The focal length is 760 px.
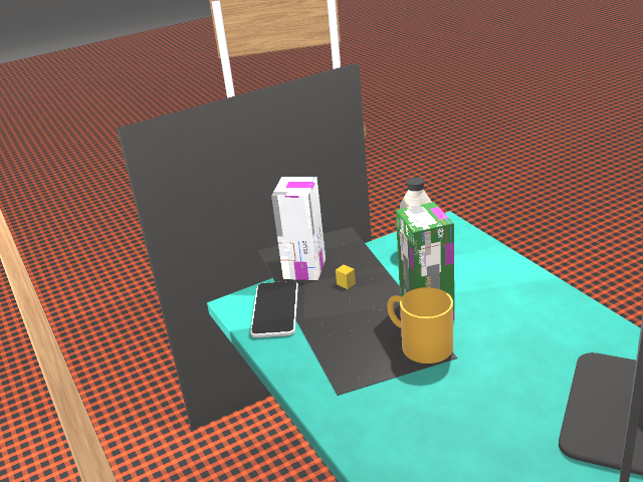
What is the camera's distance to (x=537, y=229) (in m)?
2.66

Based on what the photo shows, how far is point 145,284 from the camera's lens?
2589 millimetres

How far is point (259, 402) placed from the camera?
6.684 feet

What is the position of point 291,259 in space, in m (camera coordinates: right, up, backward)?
(-0.055, -0.034, -1.407)

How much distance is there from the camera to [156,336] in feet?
7.64

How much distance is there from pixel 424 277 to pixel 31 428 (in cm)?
131.5

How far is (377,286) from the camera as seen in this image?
1385 mm

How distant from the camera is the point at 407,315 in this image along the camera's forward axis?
1.16m

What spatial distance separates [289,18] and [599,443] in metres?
1.92

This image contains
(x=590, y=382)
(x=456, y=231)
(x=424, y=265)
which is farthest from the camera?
(x=456, y=231)

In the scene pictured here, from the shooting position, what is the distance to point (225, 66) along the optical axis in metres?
2.60

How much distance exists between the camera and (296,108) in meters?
1.73

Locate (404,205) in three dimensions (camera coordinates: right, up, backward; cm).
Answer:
(15.1, 6.5, -139.8)

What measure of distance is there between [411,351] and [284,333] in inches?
8.69

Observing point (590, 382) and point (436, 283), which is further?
point (436, 283)

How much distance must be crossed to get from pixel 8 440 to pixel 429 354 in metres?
1.33

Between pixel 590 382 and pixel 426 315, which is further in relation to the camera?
pixel 426 315

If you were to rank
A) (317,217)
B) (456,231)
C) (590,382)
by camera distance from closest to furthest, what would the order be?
(590,382)
(317,217)
(456,231)

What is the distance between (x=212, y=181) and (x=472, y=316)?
69.7cm

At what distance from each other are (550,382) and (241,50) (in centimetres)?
180.2

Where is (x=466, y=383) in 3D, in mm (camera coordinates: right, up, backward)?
(218, -213, -1148)

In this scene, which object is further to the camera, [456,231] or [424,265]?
[456,231]

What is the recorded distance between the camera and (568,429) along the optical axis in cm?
103.6
